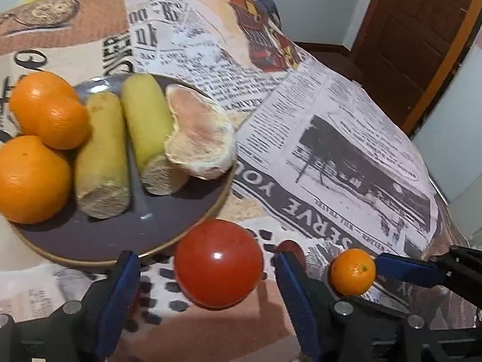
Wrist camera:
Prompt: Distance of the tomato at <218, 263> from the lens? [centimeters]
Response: 12.5

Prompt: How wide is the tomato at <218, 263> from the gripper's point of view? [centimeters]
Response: 4.9

